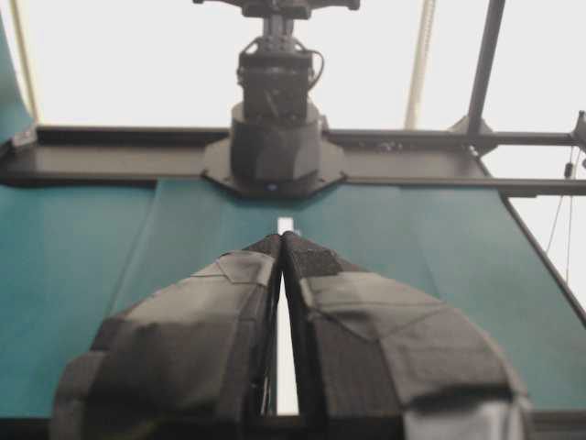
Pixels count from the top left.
Which has more distance from the camera: the spot at pixel (110, 65) or the spot at pixel (557, 194)?
Answer: the spot at pixel (110, 65)
I want to know how far the spot at pixel (177, 112) is from the camera. [centimeters] No need to be exact.
Answer: 127 cm
Which object has the greater depth, the spot at pixel (89, 244) or the spot at pixel (393, 175)?
Answer: the spot at pixel (393, 175)
Find the depth of the spot at pixel (569, 329). [centimeters] No need to be exact.
Answer: 52 cm
